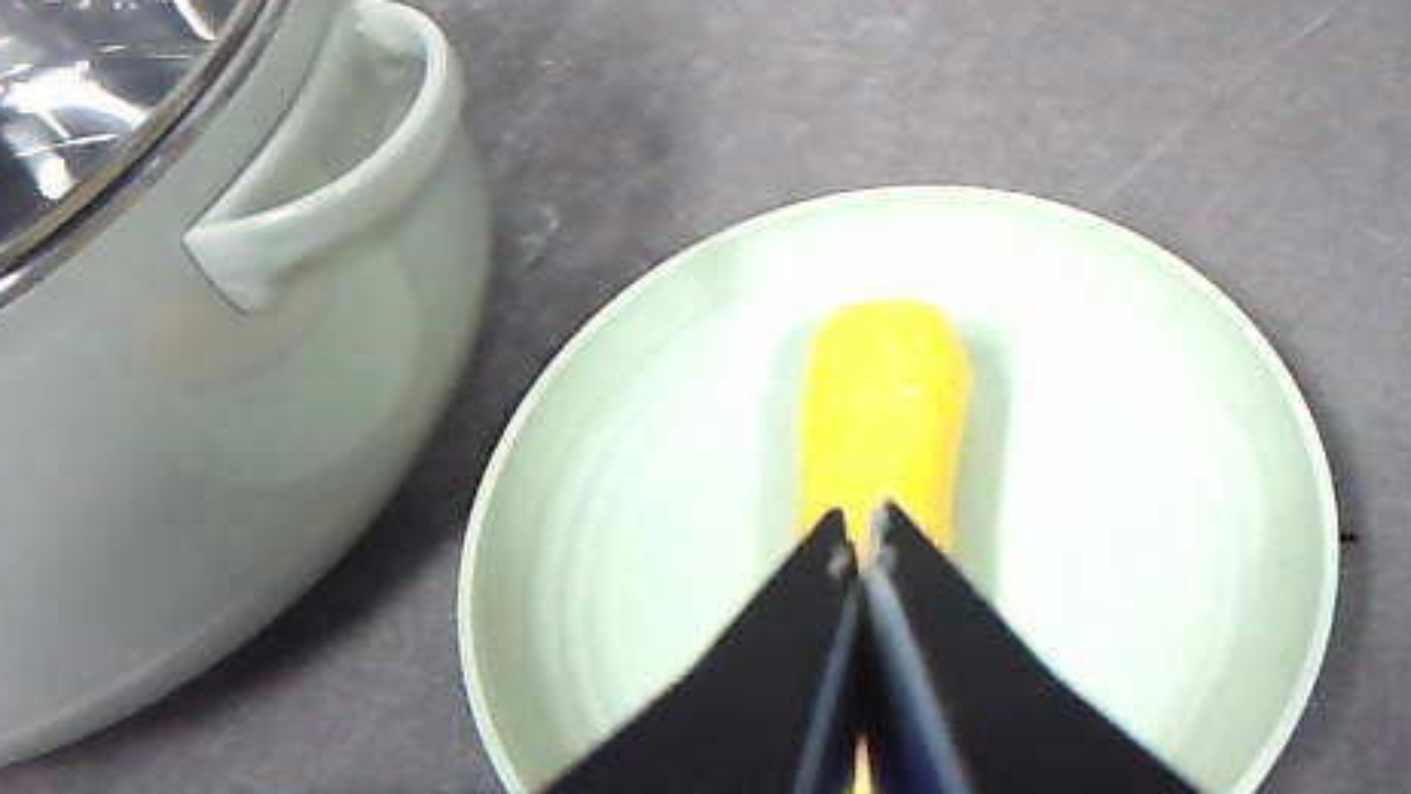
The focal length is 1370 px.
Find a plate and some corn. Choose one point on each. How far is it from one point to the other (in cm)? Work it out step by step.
Plate: at (1149, 468), depth ≈ 33.8 cm
Corn: at (878, 404), depth ≈ 31.8 cm
Difference across the image ≈ 6.9 cm
Depth difference = 33.8 − 31.8 = 2.0 cm
Straight-line distance = √(difference across the image² + depth difference²) = √(6.9² + 2.0²) = 7.2 cm
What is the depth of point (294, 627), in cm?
35.2
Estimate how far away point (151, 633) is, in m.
0.300
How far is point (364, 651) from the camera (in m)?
0.345
